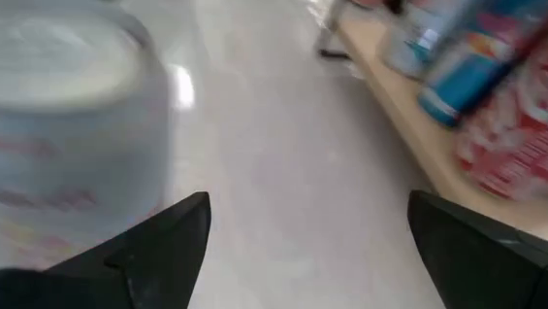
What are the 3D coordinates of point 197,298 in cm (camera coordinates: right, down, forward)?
(-4.0, 7.6, 16.5)

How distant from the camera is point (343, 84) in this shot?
34.0 cm

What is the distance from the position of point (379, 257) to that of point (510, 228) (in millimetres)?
149

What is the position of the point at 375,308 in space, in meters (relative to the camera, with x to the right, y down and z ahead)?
(0.062, 0.094, 0.189)

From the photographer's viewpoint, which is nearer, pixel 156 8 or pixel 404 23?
pixel 404 23

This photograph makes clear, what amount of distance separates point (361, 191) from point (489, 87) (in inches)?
4.66

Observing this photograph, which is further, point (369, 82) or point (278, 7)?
point (278, 7)

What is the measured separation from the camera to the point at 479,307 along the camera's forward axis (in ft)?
0.24

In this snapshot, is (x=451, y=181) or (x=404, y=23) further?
(x=404, y=23)

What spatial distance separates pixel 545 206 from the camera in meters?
0.22

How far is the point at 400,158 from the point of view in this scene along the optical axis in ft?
0.94

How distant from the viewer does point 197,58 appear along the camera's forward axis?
0.30m

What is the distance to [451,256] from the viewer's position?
0.273ft

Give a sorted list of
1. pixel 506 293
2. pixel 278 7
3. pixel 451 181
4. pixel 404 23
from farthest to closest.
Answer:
pixel 278 7, pixel 404 23, pixel 451 181, pixel 506 293

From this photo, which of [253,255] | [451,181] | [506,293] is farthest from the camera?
[451,181]

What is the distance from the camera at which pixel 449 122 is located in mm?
250

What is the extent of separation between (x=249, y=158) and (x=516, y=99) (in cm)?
17.5

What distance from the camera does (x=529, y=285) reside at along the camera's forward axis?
0.197 feet

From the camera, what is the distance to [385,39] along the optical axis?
0.30m

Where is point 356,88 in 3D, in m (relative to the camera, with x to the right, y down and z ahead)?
(0.090, -0.071, 0.341)

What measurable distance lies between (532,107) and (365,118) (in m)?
0.15

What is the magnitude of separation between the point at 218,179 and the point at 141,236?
0.14 meters

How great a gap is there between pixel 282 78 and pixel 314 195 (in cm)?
13.6
